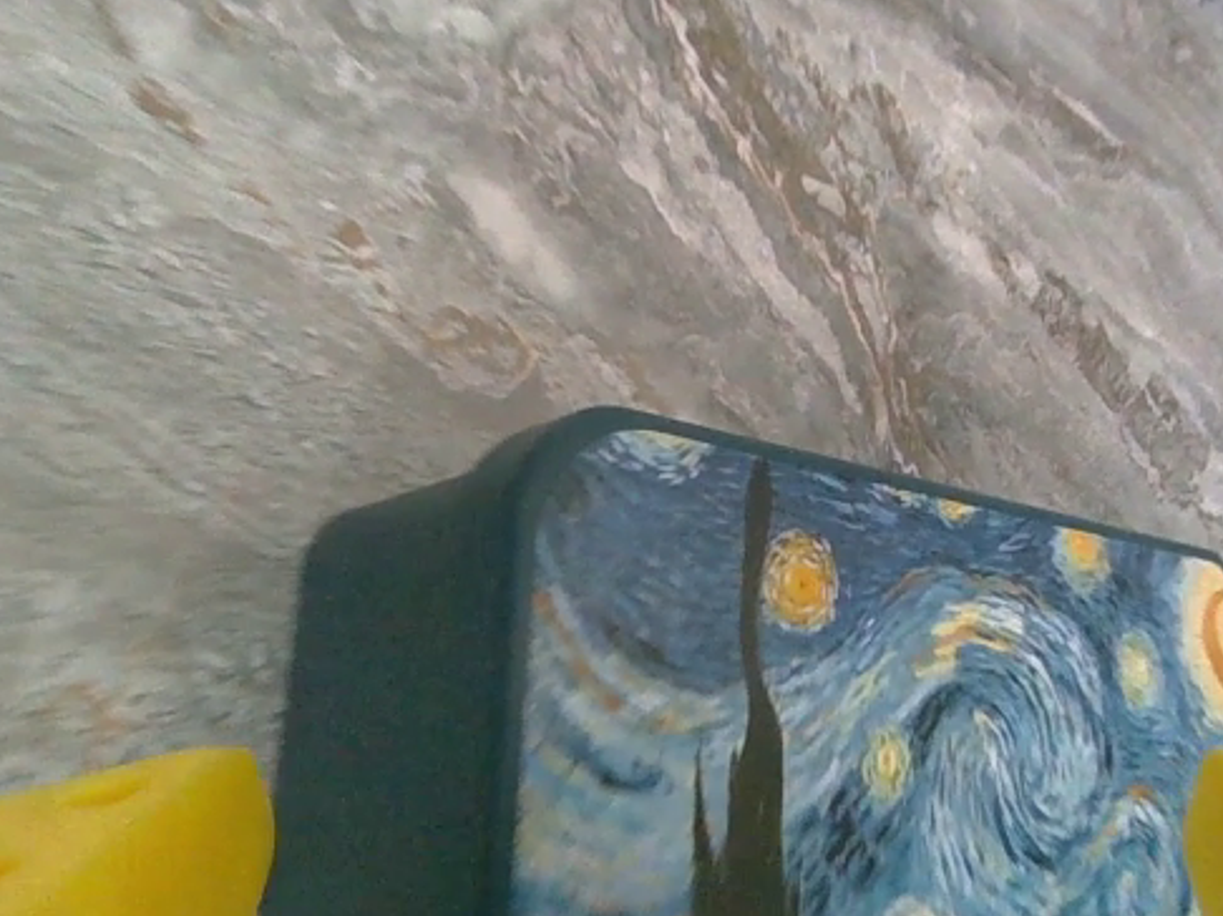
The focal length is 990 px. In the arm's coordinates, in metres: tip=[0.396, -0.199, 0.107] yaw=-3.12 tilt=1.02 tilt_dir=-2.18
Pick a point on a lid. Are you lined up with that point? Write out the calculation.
Lid: at (902, 786)
Going straight down, the gripper lands at: (620, 792)
Offset right in the image ≈ 0.046 m
Offset up in the image ≈ 0.000 m
Image right, in the arm's axes = (cos(yaw), sin(yaw)) = (cos(-3.12), sin(-3.12)) = (-1.000, -0.022)
Image up, in the arm's axes = (-sin(yaw), cos(yaw)) = (0.022, -1.000)
Move = offset right · image right + offset up · image up = 0.046 · (-1.000, -0.022) + 0.000 · (0.022, -1.000) = (-0.046, -0.001) m
Target = tip + move = (0.396, -0.199) + (-0.046, -0.001) = (0.350, -0.200) m
Length of the move = √((-0.046)² + (-0.001)²) = 0.046 m
Lined up (within 0.02 m)? 0.046 ≥ 0.02, so no
